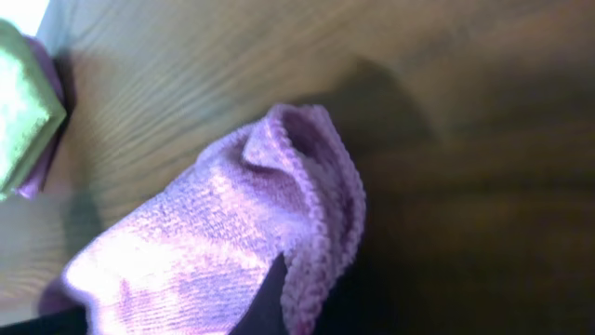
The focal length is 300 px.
farther of point <295, 84> and point <103, 282>	point <103, 282>
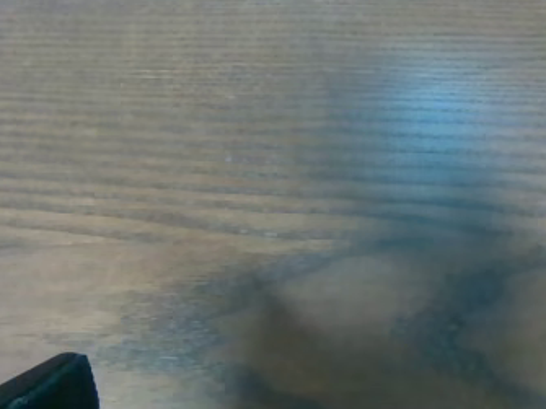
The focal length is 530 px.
farther of point <227, 163> and point <545, 268>	point <227, 163>
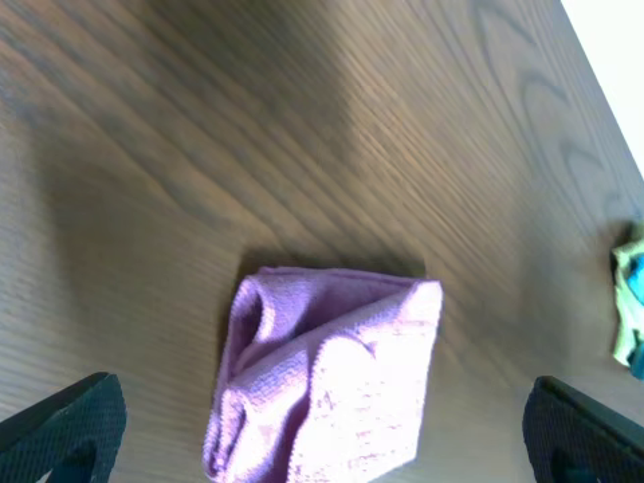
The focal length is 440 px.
farther of point <566, 282> and point <199, 243>	point <566, 282>
